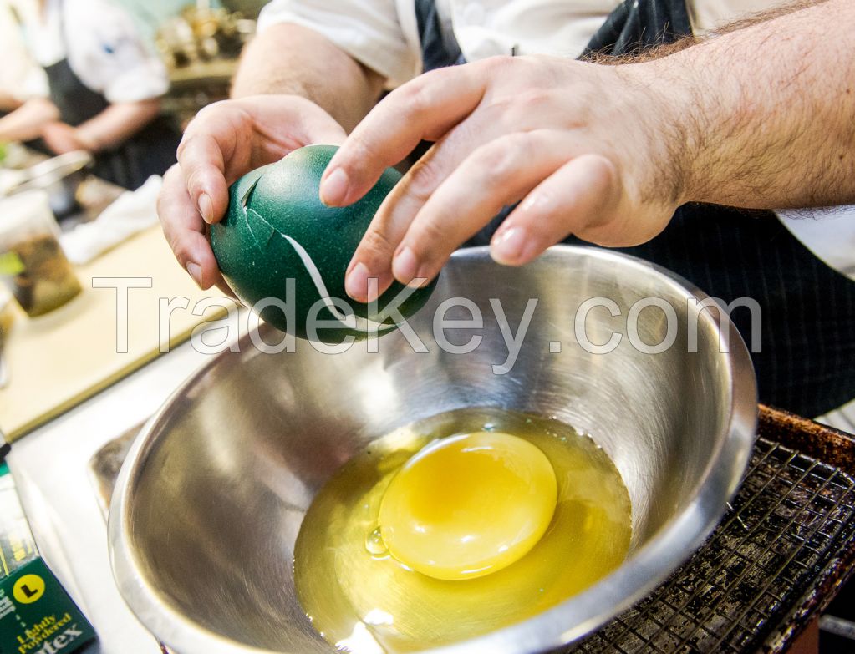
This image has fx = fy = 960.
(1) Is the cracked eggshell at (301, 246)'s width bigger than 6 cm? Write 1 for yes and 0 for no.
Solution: 1
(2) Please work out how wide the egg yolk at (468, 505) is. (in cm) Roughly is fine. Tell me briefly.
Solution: Maybe 9 cm.
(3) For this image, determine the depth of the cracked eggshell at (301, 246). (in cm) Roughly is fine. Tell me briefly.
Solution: Approximately 40 cm.
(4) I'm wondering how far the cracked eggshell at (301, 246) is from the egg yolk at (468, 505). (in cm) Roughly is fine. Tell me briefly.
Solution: 15 cm
